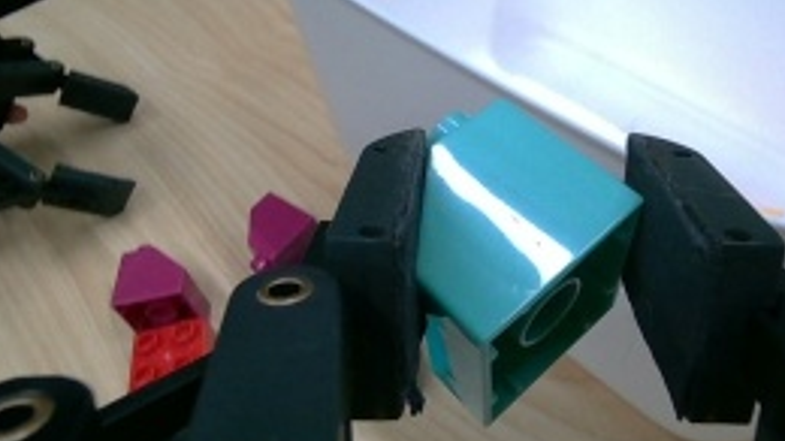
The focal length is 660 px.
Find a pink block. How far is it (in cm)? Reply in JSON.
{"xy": [155, 297], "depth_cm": 28.3}
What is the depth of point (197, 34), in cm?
47.8
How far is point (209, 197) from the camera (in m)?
0.363
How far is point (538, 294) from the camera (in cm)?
8.6
